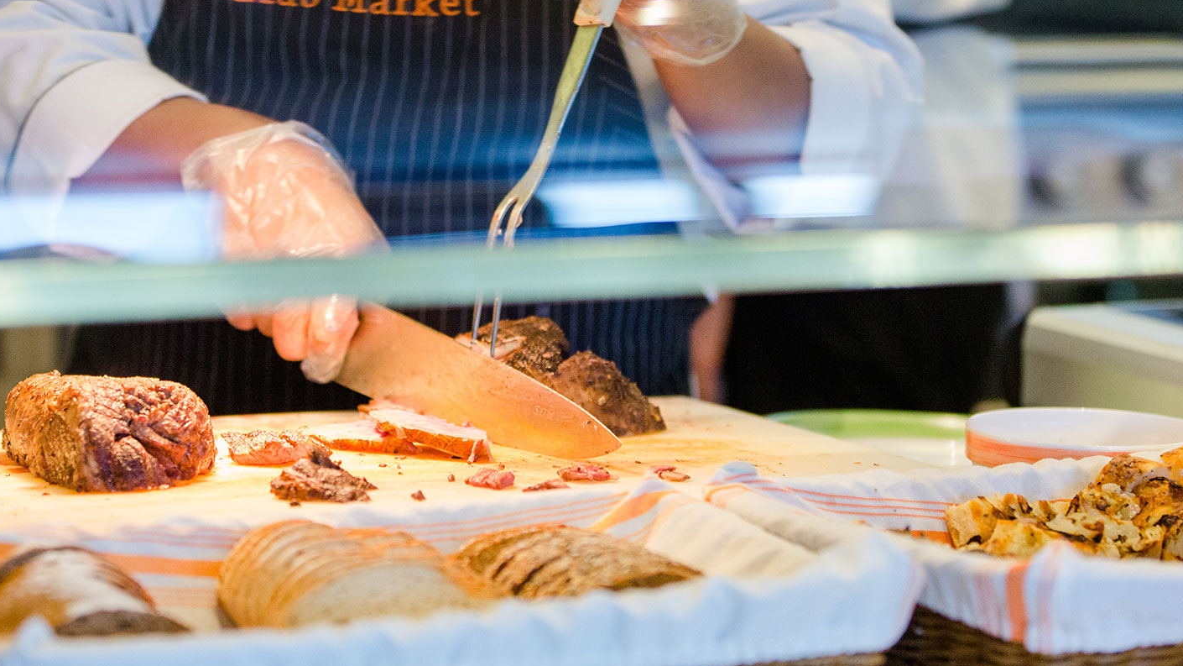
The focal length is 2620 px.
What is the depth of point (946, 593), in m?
1.52
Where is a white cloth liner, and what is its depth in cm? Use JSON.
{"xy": [402, 653], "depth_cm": 138.9}
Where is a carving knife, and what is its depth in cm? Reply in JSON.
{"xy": [466, 387], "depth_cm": 208.3}
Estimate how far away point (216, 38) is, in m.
2.19
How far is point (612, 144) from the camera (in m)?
1.76
